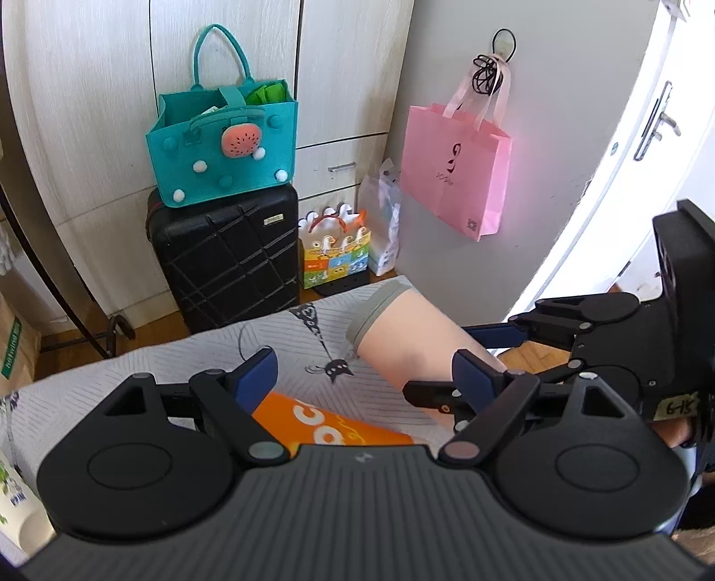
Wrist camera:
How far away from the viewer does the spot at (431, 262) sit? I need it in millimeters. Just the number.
1060
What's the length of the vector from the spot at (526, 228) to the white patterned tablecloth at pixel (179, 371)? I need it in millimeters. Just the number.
732
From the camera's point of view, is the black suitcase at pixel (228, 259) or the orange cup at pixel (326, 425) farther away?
black suitcase
